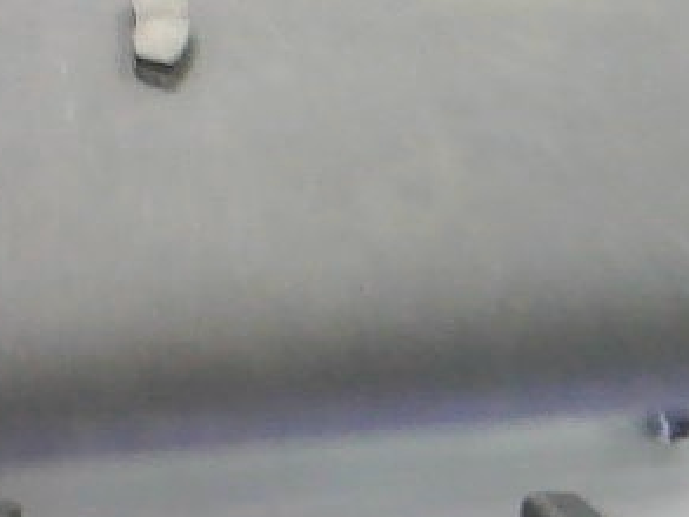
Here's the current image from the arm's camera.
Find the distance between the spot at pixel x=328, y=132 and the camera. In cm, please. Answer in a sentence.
By my estimate, the spot at pixel x=328, y=132 is 61.0 cm from the camera.

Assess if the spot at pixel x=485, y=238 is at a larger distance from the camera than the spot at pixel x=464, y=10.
nope

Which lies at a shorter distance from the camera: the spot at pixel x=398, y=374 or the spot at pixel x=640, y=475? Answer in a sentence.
Measured from the camera, the closer of the spot at pixel x=398, y=374 and the spot at pixel x=640, y=475 is the spot at pixel x=398, y=374.

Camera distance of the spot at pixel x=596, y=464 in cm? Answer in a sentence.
The spot at pixel x=596, y=464 appears at a camera distance of 150.3 cm.

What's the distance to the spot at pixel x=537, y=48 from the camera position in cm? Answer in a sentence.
The distance from the camera to the spot at pixel x=537, y=48 comes out to 69.3 cm.

